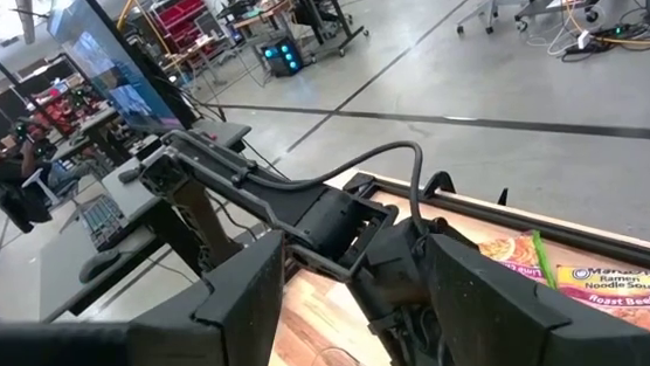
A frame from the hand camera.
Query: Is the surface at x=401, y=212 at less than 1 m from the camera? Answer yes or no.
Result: Yes.
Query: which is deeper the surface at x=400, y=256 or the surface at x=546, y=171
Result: The surface at x=546, y=171.
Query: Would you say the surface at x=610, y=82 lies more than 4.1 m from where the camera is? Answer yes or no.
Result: No.
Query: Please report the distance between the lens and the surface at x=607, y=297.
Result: 0.449 m.
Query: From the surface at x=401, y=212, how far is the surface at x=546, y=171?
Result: 1.463 m.
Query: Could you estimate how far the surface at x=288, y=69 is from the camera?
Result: 5.258 m.
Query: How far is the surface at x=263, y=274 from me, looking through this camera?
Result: 0.081 m.
